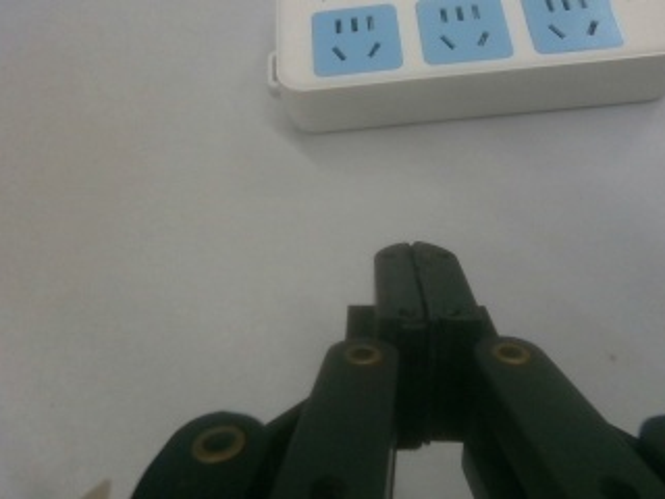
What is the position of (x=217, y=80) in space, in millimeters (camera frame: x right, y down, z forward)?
(-53, -79, 216)

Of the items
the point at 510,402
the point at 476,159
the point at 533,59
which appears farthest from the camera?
the point at 476,159

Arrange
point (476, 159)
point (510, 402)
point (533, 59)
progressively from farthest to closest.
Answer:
1. point (476, 159)
2. point (533, 59)
3. point (510, 402)

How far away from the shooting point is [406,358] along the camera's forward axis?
3.15 inches

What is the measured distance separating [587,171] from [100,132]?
21.2 centimetres

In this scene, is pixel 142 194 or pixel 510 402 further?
pixel 142 194

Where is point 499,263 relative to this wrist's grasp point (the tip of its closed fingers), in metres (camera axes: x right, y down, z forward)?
(0.045, -0.001, 0.055)

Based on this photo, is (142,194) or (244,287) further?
(142,194)

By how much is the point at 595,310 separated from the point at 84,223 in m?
0.20

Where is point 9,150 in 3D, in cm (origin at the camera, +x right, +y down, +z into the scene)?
(-14.4, -4.4, 21.4)

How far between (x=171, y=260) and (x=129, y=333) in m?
0.03

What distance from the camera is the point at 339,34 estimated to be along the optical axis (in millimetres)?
179

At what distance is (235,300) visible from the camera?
0.572 ft

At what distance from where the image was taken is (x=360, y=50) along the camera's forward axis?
0.17 metres

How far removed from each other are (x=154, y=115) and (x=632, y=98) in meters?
0.21

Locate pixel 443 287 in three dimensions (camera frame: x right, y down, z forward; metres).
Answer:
(0.022, 0.008, 0.089)

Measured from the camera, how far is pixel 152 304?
7.01 inches

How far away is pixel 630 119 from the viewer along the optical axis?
18.1cm

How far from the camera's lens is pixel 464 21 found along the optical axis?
17.3 cm

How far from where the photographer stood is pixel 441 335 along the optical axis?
7.9cm

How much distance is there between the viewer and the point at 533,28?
0.17m

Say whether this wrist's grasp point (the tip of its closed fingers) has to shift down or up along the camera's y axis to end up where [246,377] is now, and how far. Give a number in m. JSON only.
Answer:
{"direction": "down", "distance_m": 0.039}

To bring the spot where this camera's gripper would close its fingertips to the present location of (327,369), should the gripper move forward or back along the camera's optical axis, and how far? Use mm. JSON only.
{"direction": "back", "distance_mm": 41}

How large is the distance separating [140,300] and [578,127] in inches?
7.53

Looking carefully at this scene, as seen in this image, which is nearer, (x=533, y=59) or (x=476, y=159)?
(x=533, y=59)

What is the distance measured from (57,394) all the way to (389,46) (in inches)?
6.99

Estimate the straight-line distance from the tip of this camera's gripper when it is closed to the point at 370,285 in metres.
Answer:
0.06
